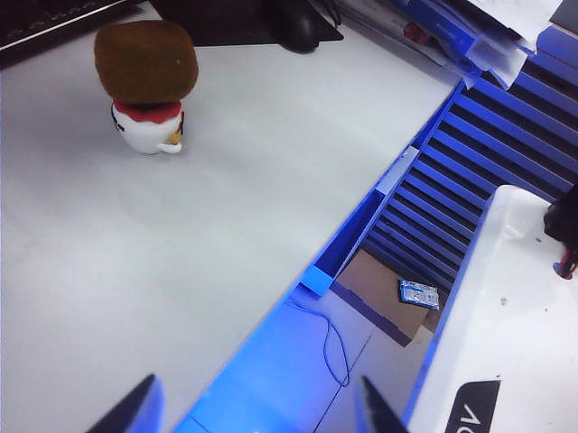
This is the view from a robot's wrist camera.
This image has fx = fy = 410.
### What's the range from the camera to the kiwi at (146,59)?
11.0 in

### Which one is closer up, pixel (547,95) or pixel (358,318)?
Pixel (547,95)

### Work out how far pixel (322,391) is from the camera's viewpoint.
41.9 in

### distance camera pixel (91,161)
13.1 in

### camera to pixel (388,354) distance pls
46.5 in

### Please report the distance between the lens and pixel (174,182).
13.5 in

